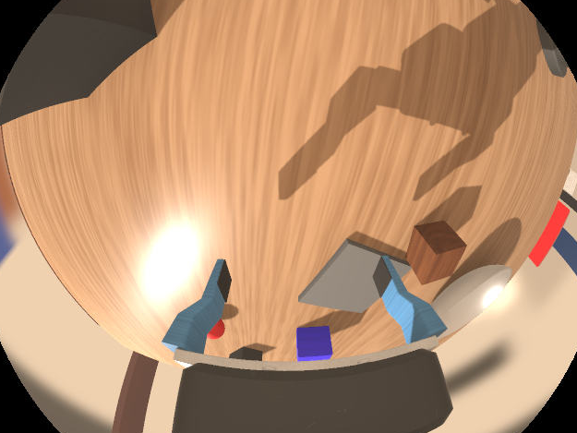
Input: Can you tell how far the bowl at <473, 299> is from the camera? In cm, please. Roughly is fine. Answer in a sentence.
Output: The z-distance from the camera to the bowl at <473, 299> is 22 centimetres.
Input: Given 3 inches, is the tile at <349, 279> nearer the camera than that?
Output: no
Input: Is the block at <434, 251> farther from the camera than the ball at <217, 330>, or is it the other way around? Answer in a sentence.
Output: Of the pair the block at <434, 251> and the ball at <217, 330>, the one farther out is the ball.
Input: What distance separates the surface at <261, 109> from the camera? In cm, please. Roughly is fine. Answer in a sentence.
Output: In camera coordinates, the surface at <261, 109> has a depth of 10 centimetres.
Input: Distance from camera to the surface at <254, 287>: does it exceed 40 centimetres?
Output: no
